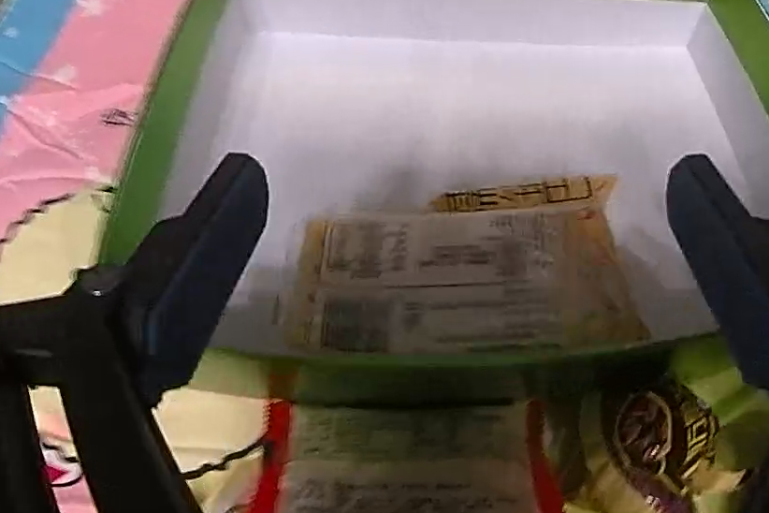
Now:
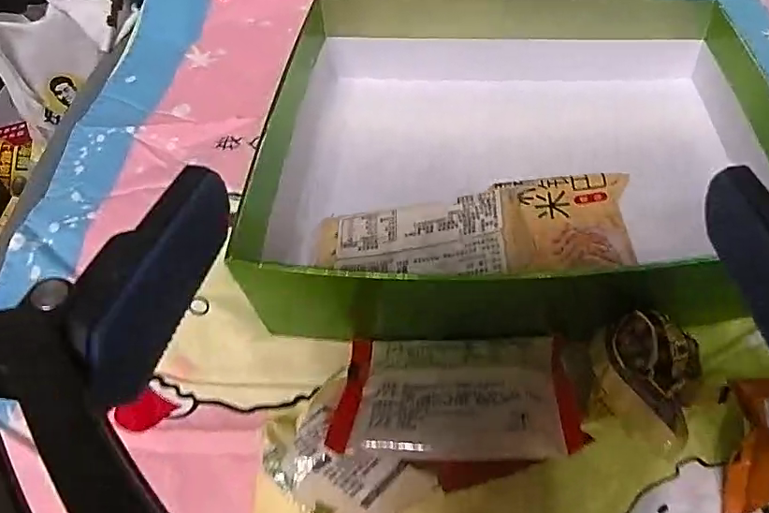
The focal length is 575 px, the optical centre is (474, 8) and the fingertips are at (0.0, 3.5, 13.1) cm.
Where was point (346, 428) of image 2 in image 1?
out of view
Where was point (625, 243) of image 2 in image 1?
[619, 284]
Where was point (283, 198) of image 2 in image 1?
[175, 192]
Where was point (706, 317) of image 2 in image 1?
[711, 367]
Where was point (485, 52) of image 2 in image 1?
[437, 5]
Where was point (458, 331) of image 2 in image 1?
[404, 399]
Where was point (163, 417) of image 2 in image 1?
[52, 483]
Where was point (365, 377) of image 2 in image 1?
[283, 461]
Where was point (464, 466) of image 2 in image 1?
out of view
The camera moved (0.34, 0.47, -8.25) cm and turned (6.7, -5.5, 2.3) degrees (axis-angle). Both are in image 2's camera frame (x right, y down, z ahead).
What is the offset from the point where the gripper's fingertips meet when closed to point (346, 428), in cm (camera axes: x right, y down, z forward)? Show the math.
In image 1: out of view, so can't triangulate
Depth by eye ~ 16.9 cm
Right of the camera ~ -4.8 cm
Down from the camera ~ 15.7 cm
Offset = (right, down, depth) - fingertips = (-4.8, 15.7, 16.9) - (0.0, 3.5, 13.1) = (-4.8, 12.2, 3.8) cm
Between the fingers? no
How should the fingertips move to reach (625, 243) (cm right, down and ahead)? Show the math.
In image 1: (619, 284)
Lens distortion: noticeable, but triangulation still works here
Without the rotation = (619, 284) rotated by (-6.7, 5.5, -2.3) degrees = (705, 375)
Parallax in y = 375 - 243 = 132 px
Pixels from centre = 375 - 8 = 367 px
Depth = (focal length * move down - pixels from centre * move ahead) / parallax = (575 * 0.47 - 367 * (-8.25)) / 132 = (270.25 - (-3027.75)) / 132 = 3298 / 132 = 25.0 cm
Right of the camera ~ 7.2 cm
Down from the camera ~ 11.2 cm
Offset = (right, down, depth) - fingertips = (7.2, 11.2, 25.0) - (0.0, 3.5, 13.1) = (7.2, 7.7, 11.9) cm
Between the fingers? no
